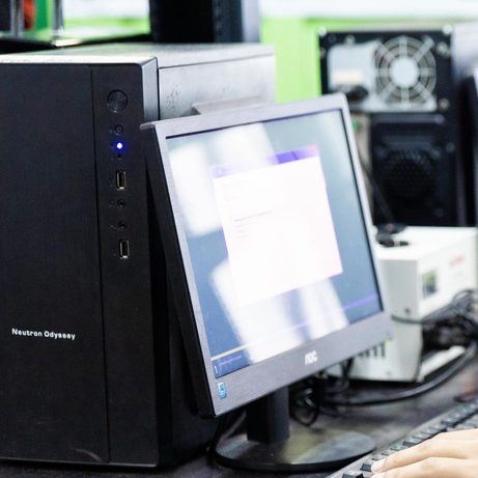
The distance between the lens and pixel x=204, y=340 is 6.3 feet.
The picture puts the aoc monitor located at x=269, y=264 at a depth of 6.7 feet.
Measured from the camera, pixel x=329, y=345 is 6.9 feet away.
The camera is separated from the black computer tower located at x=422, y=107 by 8.8 feet.
